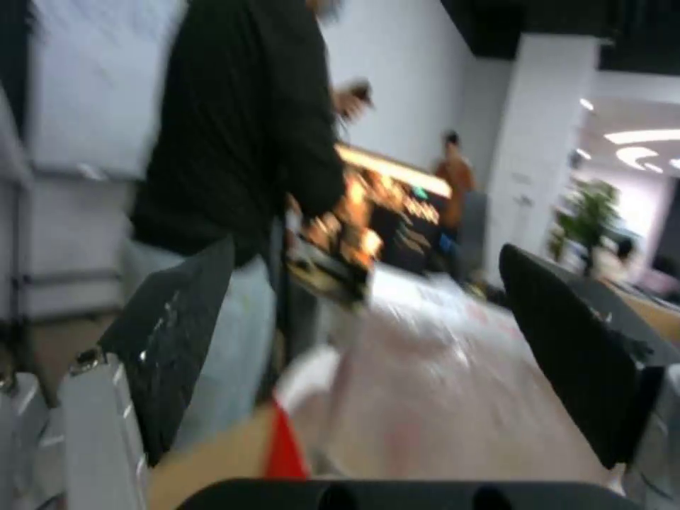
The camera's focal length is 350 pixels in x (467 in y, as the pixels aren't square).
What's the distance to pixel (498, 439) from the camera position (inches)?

14.9 in

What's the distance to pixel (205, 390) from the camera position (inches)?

34.4 in

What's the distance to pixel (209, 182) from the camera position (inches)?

31.8 in

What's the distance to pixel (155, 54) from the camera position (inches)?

83.1 in

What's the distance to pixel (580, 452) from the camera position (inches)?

13.5 in

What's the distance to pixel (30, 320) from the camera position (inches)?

77.3 in

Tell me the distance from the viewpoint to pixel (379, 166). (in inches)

59.1 in

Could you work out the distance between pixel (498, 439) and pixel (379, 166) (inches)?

47.7 in

